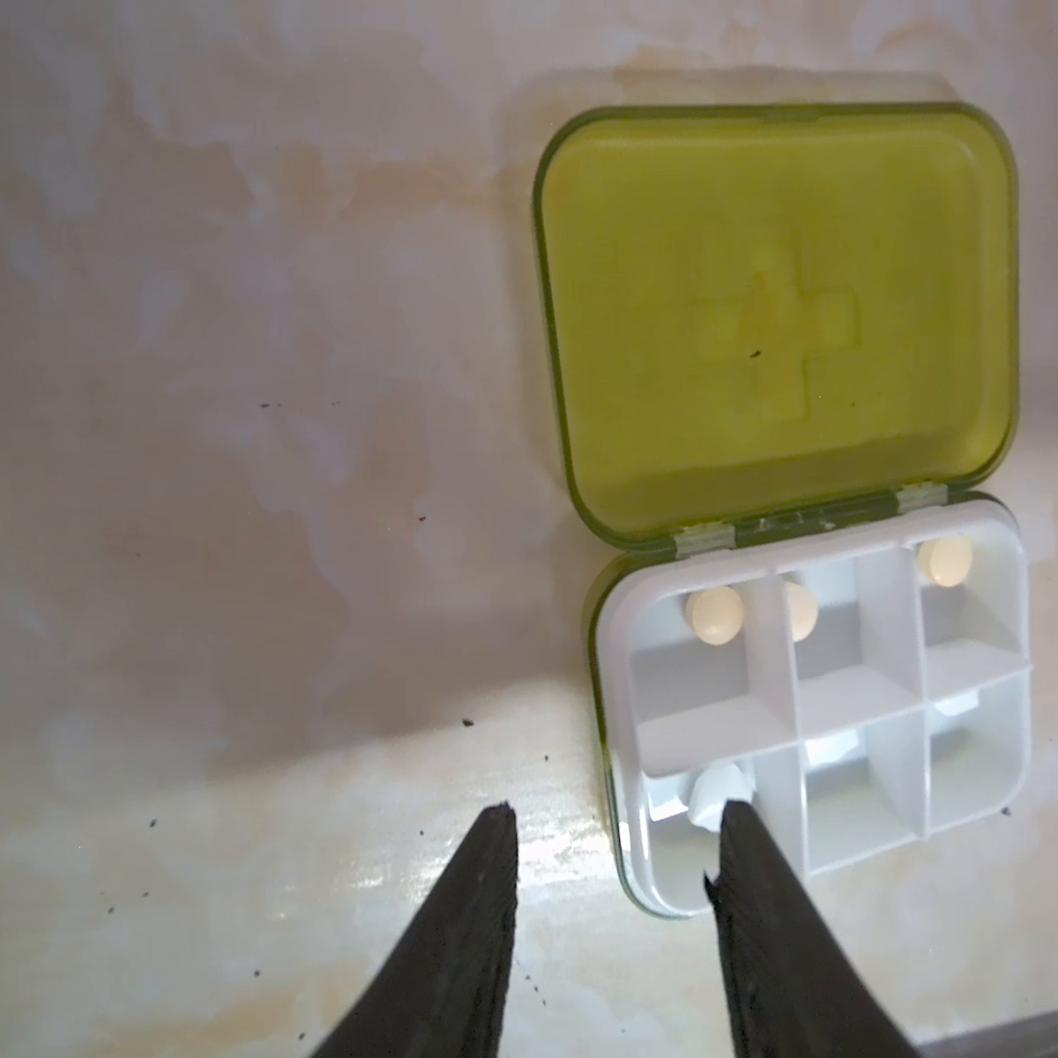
**Give me the width of the white six-cell tray, please. Report lengths in cm.**
6.5

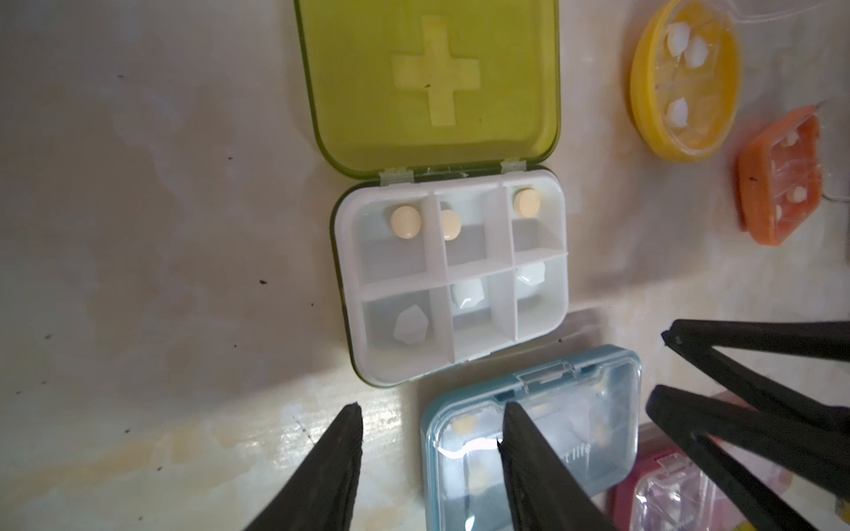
**Give me the width of the white tray, please. Report lengths in cm.**
6.5

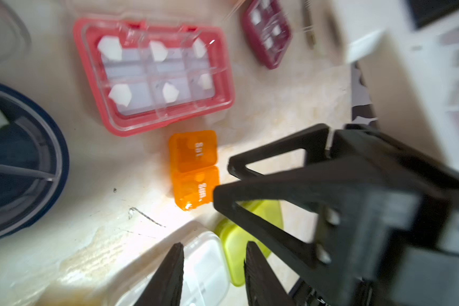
**Give me the width of the orange box at (x=193, y=147), please. Report lengths in cm.**
4.1

